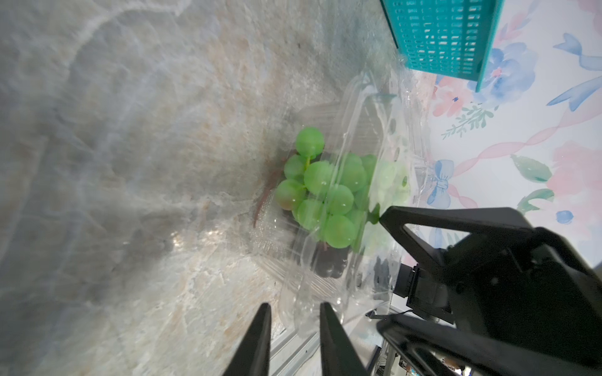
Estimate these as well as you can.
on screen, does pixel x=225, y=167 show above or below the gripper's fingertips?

above

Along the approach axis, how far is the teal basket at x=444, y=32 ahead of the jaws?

21.8 cm

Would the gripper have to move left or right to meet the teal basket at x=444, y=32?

right

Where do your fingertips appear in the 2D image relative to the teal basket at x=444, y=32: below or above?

below

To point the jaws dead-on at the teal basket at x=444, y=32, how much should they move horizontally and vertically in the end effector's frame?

right 16.2 cm, up 13.1 cm

